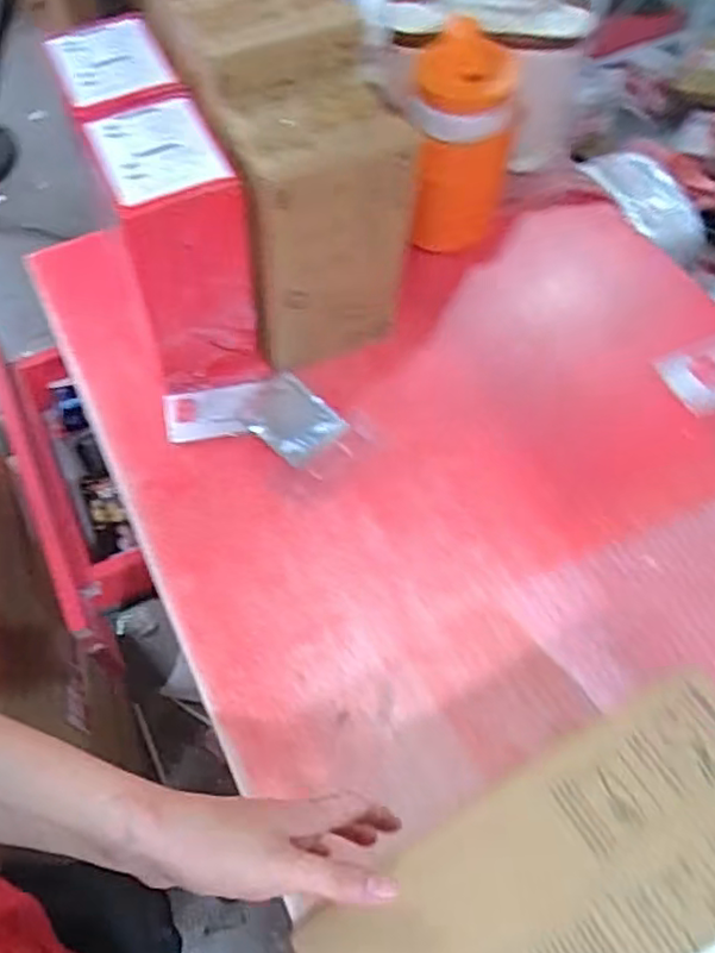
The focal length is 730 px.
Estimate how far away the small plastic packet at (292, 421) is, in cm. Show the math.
Opposite edges: (259, 386), (333, 447)
Real span ≈ 10.1 cm
Span in the image = sqrt((333 - 259)^2 + (447 - 386)^2) = 96 px
Distance from the camera = focal length * real span / span in the image = 730 * 10.1 / 96 = 76.8 cm
